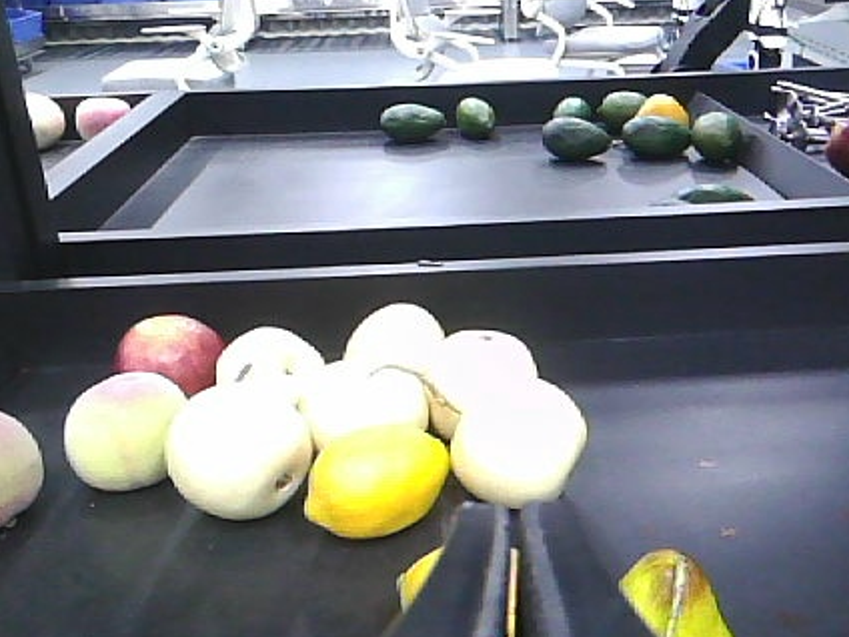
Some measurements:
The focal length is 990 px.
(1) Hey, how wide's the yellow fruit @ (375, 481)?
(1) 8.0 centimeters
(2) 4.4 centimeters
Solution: 1
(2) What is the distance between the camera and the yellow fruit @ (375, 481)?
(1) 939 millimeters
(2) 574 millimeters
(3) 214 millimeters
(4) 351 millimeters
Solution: 2
